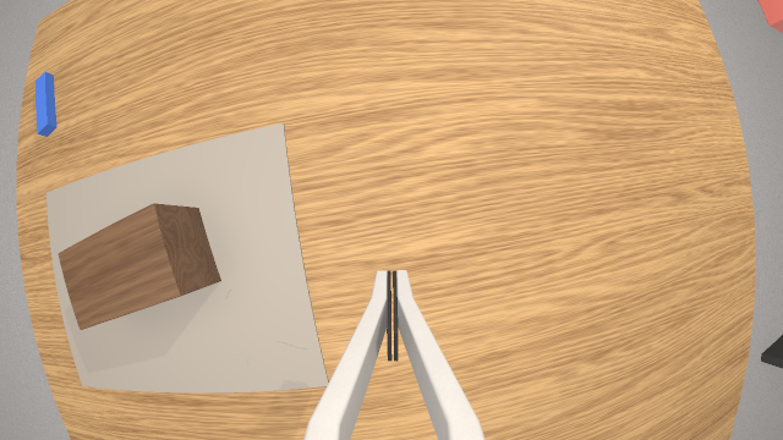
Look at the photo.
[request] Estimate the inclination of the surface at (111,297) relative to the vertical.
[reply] 90°.
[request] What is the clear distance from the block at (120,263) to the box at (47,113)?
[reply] 16.1 cm.
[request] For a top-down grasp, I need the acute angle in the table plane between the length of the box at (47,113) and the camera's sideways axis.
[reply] 66°.
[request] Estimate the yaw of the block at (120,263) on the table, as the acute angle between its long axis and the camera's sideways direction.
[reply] 19°.
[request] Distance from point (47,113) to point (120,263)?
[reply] 23.6 cm.
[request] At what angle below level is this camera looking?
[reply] 87°.
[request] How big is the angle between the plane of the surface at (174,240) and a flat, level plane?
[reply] 90°.
